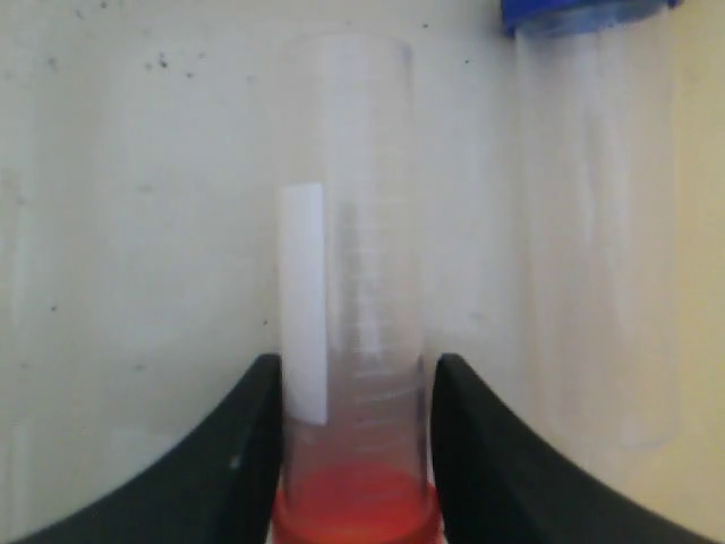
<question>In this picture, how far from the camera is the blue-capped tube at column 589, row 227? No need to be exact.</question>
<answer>13 cm.</answer>
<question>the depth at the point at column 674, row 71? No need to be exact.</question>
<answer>12 cm.</answer>
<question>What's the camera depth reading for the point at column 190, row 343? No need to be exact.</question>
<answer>12 cm.</answer>
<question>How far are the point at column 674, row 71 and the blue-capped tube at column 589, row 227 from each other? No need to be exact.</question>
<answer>4 cm.</answer>
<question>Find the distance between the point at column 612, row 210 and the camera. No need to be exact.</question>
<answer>13 cm.</answer>
